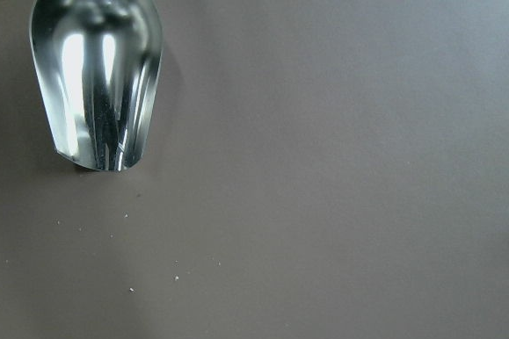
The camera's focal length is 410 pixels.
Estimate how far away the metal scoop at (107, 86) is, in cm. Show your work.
Real span ≈ 8.7 cm
Edges: (39, 86), (156, 86)
Span in pixels = 156 - 39 = 117 px
Distance from the camera = focal length · real span / span in pixels = 410 · 8.7 / 117 = 30.5 cm
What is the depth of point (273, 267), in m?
0.350
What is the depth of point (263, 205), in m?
0.347
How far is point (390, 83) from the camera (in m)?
0.346
